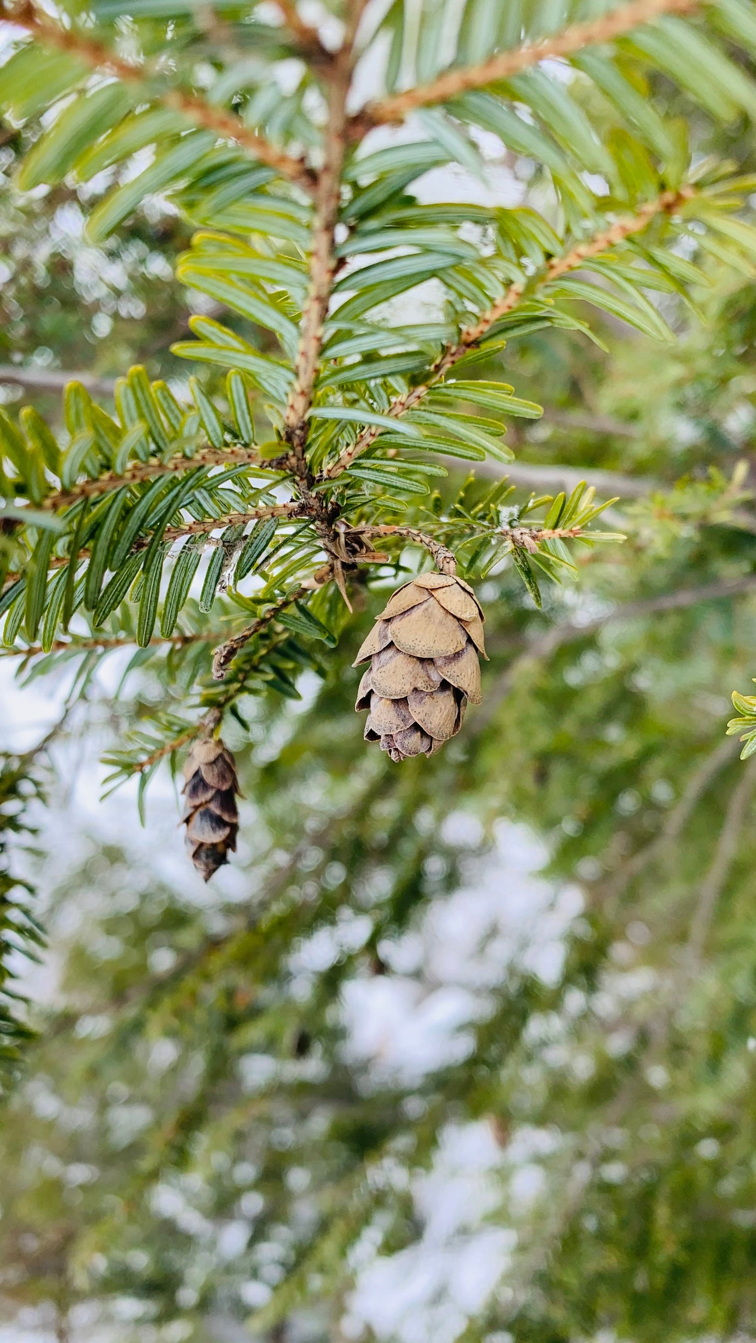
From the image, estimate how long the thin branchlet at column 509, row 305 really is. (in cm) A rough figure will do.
About 5 cm, I think.
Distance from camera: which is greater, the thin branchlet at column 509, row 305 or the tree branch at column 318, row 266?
That's the thin branchlet.
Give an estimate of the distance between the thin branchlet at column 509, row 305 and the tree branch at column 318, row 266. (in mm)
I'd say 30 mm.
